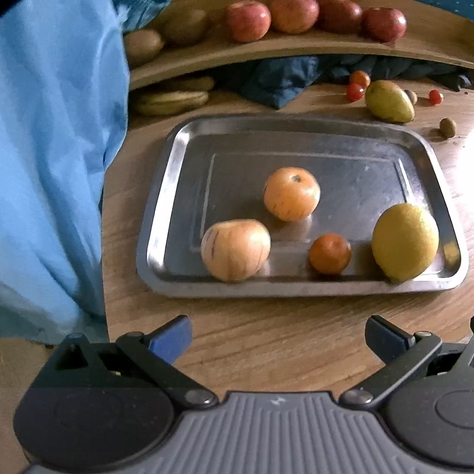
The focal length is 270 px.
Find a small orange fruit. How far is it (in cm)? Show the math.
Pixel: (291, 190)
Edge pixels: (263, 194), (319, 194)
Size in pixels = 319 − 263 = 56 px
True size ≈ 4.8 cm
Depth = focal length × true size / size in pixels = 270 × 4.8 / 56 = 23.1 cm
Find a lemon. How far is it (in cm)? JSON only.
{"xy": [405, 238], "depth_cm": 18.9}
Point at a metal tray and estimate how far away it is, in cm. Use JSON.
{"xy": [216, 166], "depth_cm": 26.9}
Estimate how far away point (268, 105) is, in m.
0.311
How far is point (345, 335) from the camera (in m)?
0.208
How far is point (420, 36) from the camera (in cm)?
32.5
